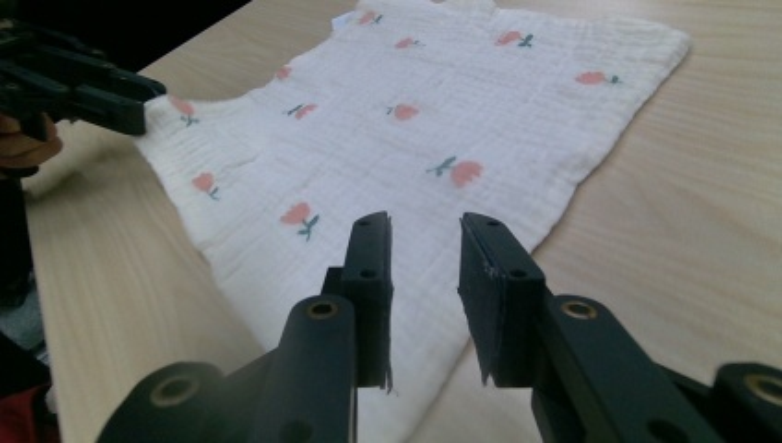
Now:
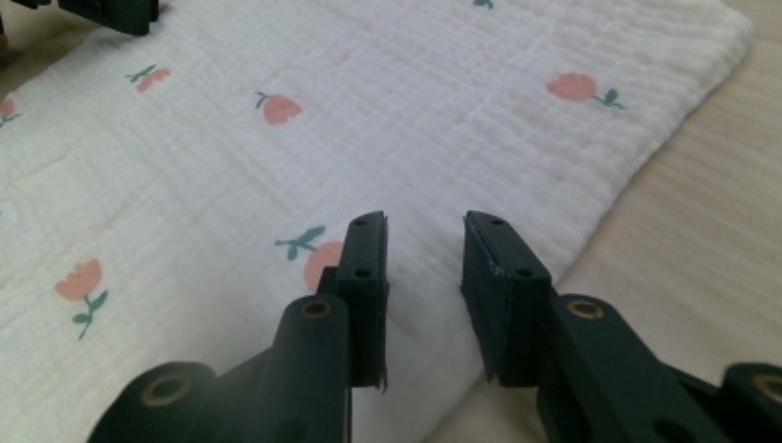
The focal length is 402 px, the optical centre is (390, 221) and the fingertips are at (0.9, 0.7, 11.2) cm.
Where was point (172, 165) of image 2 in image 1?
[339, 150]
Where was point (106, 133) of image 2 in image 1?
[283, 143]
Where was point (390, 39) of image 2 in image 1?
[468, 69]
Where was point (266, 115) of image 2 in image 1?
[396, 116]
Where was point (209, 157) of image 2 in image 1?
[364, 143]
